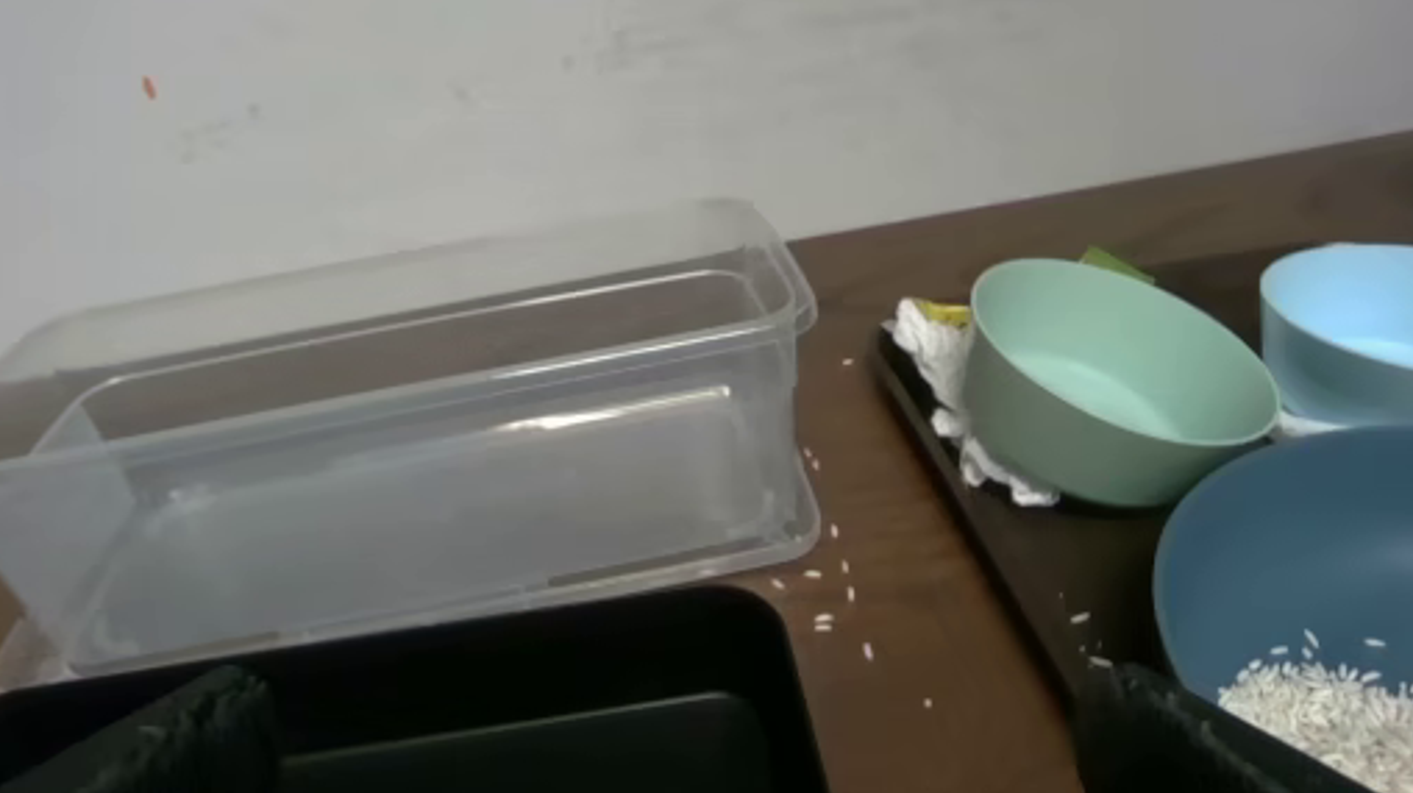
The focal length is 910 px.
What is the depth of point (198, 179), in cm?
53.8
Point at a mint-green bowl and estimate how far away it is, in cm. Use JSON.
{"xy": [1088, 368], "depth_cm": 39.9}
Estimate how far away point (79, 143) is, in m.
0.518
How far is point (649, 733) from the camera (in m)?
0.286
